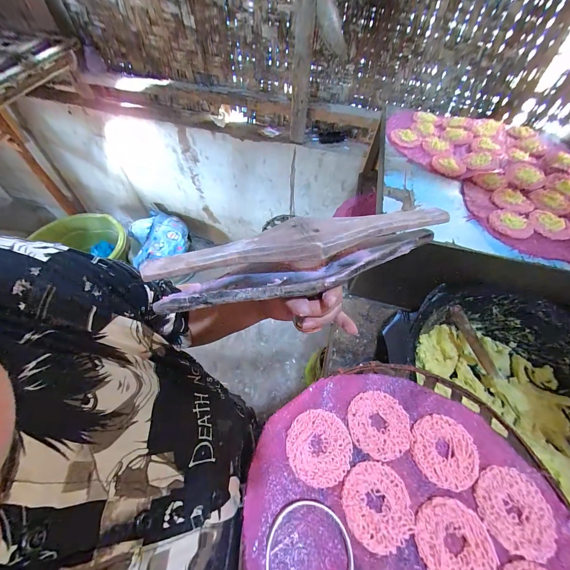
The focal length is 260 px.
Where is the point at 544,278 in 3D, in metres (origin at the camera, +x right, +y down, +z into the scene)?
(0.497, -0.012, 0.498)

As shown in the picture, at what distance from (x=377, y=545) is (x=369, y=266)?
0.974 ft

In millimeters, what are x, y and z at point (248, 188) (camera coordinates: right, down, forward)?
(-186, -498, 1342)

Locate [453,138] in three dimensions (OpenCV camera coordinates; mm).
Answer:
(455, -395, 701)

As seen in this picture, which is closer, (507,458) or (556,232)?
(507,458)

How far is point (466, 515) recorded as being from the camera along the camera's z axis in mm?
293

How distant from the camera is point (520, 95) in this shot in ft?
2.886

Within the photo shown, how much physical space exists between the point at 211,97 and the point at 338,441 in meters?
1.332

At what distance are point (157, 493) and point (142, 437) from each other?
1.63 inches

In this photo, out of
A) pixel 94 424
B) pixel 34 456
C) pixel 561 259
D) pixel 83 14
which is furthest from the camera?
pixel 83 14

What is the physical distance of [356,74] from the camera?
967mm

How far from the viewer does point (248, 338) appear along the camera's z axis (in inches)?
56.14

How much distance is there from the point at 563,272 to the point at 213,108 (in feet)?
4.380

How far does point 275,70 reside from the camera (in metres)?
0.992

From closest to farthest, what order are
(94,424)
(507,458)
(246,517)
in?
(94,424)
(246,517)
(507,458)

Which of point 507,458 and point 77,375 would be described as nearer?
point 77,375

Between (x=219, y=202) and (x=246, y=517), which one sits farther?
(x=219, y=202)

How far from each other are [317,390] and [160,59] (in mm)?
1428

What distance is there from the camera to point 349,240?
211 mm

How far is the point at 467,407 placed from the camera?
361 millimetres

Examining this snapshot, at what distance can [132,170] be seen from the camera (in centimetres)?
141.0

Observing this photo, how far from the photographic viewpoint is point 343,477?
1.006 feet

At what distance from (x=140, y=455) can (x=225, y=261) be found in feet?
0.518
